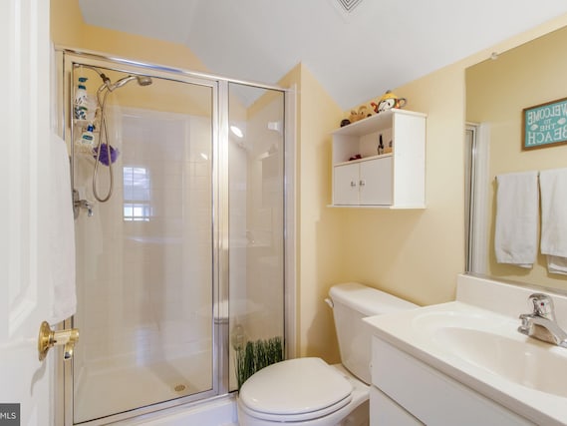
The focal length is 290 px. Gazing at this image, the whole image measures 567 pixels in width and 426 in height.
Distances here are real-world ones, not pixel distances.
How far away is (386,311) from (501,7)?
1235 millimetres

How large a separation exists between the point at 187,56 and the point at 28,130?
2.23 m

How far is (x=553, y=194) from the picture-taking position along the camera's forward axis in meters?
0.99

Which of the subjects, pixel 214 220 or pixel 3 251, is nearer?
pixel 3 251

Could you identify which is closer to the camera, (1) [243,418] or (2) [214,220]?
(1) [243,418]

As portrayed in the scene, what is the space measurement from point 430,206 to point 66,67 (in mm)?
1868

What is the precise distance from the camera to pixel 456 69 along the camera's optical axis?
1260 mm

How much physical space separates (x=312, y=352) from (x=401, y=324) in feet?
3.31

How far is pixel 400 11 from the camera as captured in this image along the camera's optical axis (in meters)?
1.26

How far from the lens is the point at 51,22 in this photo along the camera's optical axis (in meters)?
1.20

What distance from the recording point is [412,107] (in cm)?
146

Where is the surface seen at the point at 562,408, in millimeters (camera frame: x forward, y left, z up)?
(590, -546, -384)

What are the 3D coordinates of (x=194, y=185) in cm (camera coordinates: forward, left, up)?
(202, 64, 20)

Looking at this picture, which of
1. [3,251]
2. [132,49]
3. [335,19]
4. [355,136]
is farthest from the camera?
[132,49]

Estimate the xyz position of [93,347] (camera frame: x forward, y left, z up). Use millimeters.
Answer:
(1815, 1247, -880)

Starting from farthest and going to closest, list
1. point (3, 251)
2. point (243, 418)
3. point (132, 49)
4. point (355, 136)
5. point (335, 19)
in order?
point (132, 49) → point (355, 136) → point (335, 19) → point (243, 418) → point (3, 251)

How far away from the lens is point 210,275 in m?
1.89

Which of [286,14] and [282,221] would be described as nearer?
[286,14]

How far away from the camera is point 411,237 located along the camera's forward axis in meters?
1.48

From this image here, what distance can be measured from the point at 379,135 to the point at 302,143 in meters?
0.45

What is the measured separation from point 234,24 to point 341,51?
0.73 meters

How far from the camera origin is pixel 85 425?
4.61ft

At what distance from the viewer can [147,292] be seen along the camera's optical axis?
2.07 metres
